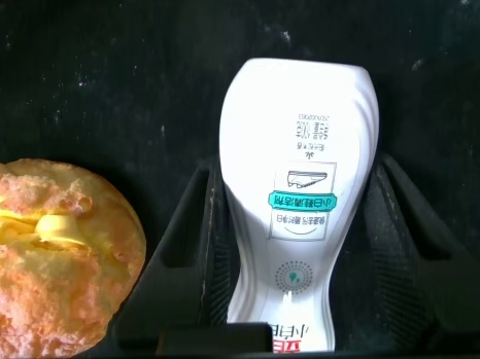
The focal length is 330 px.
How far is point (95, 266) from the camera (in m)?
0.112
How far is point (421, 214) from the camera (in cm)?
9.0
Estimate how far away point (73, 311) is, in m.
0.105
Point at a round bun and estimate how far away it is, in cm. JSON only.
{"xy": [43, 241], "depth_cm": 10.6}
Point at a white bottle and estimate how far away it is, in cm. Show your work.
Position in the image: (300, 126)
Opposite edges: (229, 201), (354, 212)
Size in the image = sqrt((354 - 229)^2 + (212 - 201)^2) = 125 px
Actual size ≈ 4.0 cm
Distance from the camera = focal length * actual size / size in the image = 330 * 4.0 / 125 = 10.6 cm
